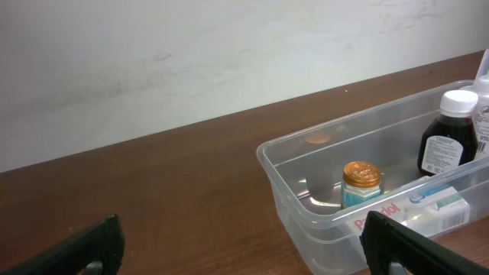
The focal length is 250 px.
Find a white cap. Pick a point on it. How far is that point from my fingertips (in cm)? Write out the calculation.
Where the fingertips would meet: at (242, 225), depth ~ 9.5 cm
White cap: at (459, 99), depth ~ 26.7 cm
Forward = object depth - fingertip depth = 26.7 - 9.5 = 17.2 cm
Right of the fingertips ~ 23.4 cm
Down from the fingertips ~ -7.6 cm
Straight-line distance = sqrt(forward**2 + right**2 + down**2) = sqrt(17.2**2 + 23.4**2 + (-7.6)**2) = 30.0 cm
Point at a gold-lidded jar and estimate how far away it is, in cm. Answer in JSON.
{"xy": [362, 176], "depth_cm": 27.9}
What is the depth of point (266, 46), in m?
0.581
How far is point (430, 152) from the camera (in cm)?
30.9
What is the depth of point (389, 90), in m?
0.593
